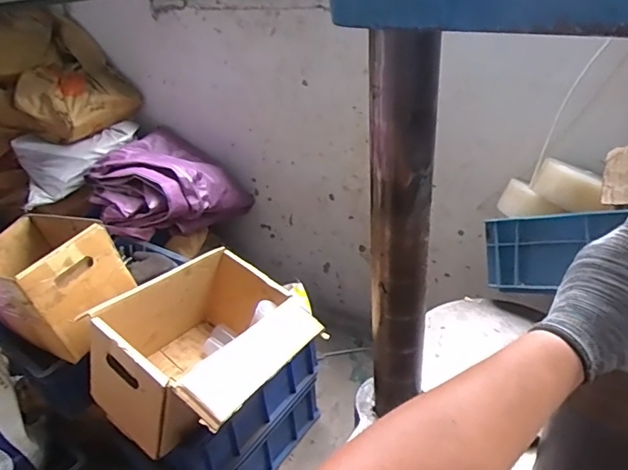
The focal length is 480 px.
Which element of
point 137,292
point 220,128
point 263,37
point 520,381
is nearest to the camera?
point 520,381

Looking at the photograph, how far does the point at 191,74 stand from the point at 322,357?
2.994ft

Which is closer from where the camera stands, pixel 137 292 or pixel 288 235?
pixel 137 292

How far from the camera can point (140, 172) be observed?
3.992 ft

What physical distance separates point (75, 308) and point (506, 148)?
0.912 m

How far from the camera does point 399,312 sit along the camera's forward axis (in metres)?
0.575

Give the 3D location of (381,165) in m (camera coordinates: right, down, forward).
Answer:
(0.067, -0.069, 0.483)

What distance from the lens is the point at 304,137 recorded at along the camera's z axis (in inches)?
50.40

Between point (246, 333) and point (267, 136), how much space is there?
0.693 metres

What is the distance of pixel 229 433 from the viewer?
0.894m

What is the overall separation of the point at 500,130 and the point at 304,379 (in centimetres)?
68.6

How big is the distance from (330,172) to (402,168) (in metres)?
0.817

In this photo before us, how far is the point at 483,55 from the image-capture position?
0.958 m

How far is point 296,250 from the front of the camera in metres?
1.494

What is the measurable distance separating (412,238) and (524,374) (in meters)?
0.195

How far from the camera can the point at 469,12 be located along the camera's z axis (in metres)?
0.329

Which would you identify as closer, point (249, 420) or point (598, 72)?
point (598, 72)

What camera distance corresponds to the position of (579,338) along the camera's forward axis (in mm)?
367

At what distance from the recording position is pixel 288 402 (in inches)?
42.14

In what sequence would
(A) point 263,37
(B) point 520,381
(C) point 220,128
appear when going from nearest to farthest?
(B) point 520,381 < (A) point 263,37 < (C) point 220,128

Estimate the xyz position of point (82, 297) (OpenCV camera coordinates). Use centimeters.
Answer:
(-43.5, 11.8, 89.2)

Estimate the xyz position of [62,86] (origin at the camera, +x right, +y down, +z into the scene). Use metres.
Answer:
(-0.740, -0.437, 1.399)

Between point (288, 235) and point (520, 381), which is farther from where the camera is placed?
point (288, 235)
